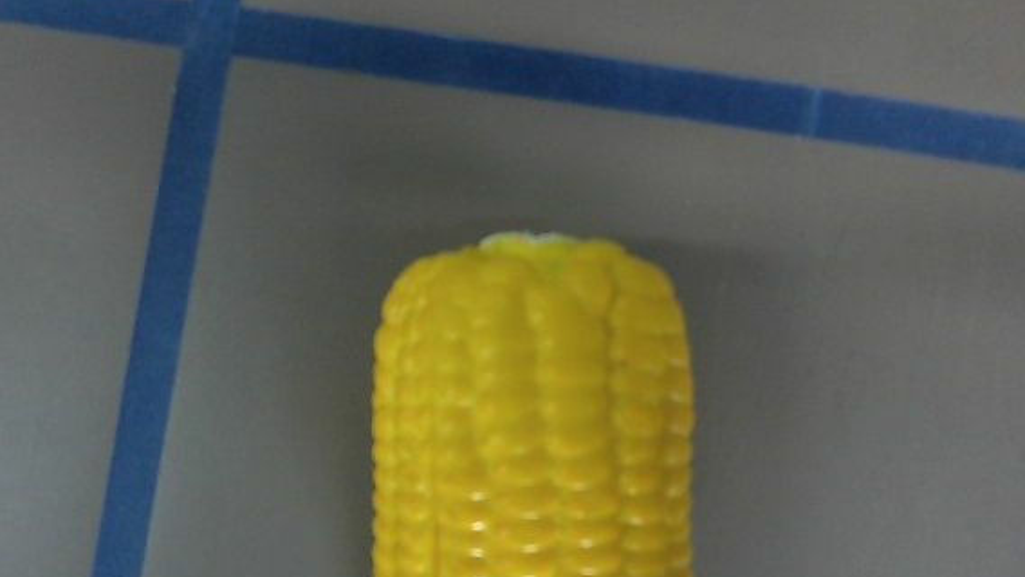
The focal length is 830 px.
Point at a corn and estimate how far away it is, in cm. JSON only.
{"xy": [533, 428], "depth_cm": 11.8}
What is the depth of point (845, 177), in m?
0.160
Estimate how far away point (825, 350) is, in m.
0.160
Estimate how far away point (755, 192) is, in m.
0.161
